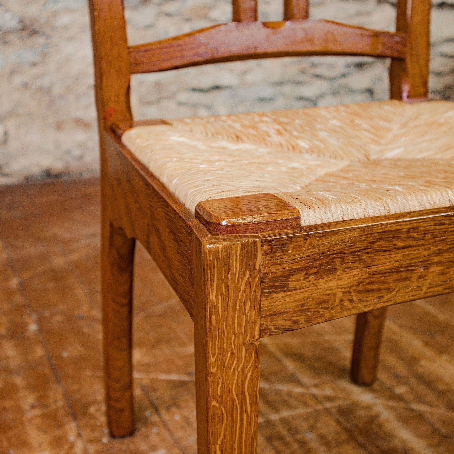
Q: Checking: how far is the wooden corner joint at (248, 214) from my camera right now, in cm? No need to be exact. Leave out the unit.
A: 58
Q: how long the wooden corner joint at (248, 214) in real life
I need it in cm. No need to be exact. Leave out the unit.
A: 8
